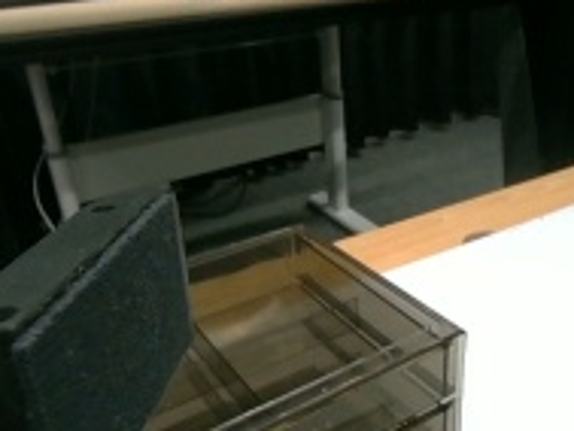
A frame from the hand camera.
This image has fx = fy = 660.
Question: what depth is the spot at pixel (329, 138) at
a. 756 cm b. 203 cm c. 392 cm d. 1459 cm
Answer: b

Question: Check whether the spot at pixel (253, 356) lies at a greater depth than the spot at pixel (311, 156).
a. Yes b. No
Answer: b

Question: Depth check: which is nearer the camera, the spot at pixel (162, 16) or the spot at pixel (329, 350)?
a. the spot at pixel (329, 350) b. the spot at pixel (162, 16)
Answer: a

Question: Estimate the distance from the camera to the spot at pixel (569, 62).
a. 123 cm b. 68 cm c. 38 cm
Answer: a

